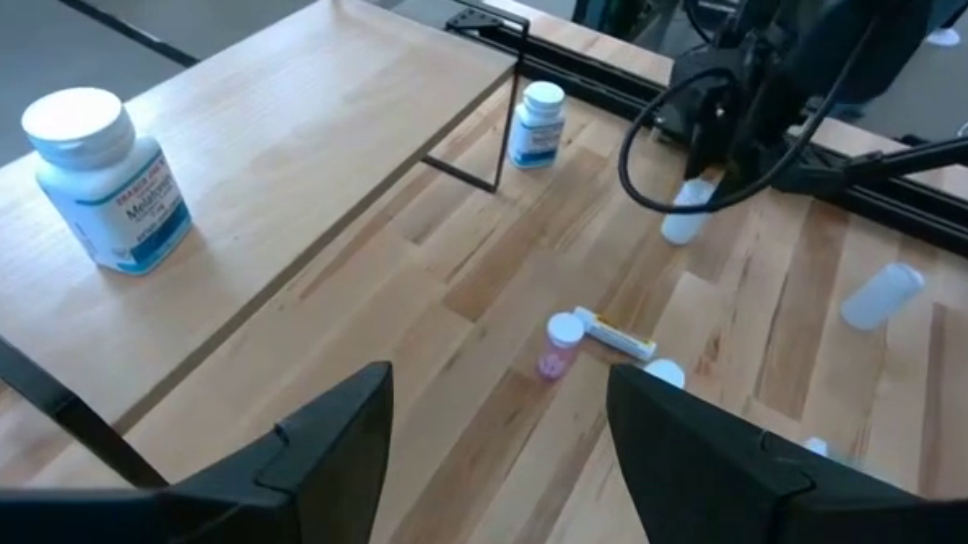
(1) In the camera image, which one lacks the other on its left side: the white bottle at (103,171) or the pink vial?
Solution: the white bottle
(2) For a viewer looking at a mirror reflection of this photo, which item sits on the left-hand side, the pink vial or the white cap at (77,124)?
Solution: the pink vial
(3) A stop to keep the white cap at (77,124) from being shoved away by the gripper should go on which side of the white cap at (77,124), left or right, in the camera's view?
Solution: left
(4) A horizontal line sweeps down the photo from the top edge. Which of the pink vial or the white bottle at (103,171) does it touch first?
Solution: the white bottle
